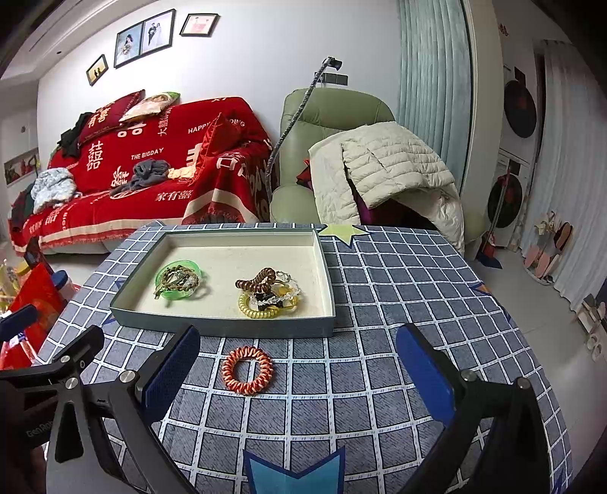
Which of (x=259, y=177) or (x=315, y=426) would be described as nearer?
(x=315, y=426)

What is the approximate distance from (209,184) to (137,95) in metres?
1.47

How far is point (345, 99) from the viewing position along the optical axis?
1.12m

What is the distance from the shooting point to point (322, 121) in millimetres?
1142

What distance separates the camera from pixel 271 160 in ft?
2.69

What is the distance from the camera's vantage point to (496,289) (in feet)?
3.70

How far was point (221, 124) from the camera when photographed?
96.3 cm

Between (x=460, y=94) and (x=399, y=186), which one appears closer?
(x=399, y=186)

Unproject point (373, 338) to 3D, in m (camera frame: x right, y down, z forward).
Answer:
(0.090, 0.093, 0.253)

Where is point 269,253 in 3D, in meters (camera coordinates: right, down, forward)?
(-0.047, -0.010, 0.401)

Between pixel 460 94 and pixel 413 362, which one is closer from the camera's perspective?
pixel 413 362

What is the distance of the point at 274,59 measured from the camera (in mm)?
1265

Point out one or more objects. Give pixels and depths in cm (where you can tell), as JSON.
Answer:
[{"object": "green armchair", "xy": [334, 114], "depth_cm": 112.9}, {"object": "shallow grey-blue tray", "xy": [224, 327], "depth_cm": 23.9}, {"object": "green bangle", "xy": [178, 279]}, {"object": "orange-and-white spiral hair tie", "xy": [247, 369]}]

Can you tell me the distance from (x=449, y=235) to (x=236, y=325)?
29.48 inches

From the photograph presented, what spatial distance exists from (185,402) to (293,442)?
109 millimetres

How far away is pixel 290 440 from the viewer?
0.513ft

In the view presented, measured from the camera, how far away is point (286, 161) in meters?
1.13

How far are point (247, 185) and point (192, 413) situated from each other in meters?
0.87
